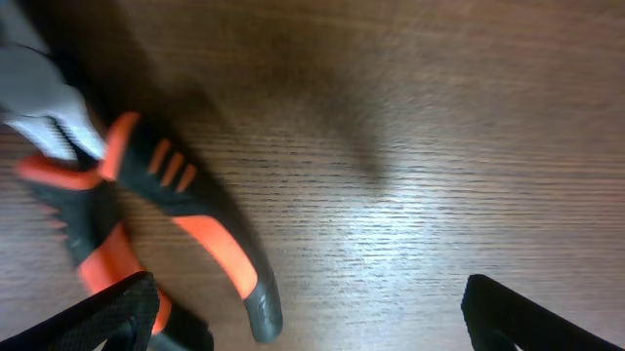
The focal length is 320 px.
[request] how far do my fingers have to go to hit the pliers, each way
[reply] left 4.5 cm / up 4.1 cm / forward 0.4 cm
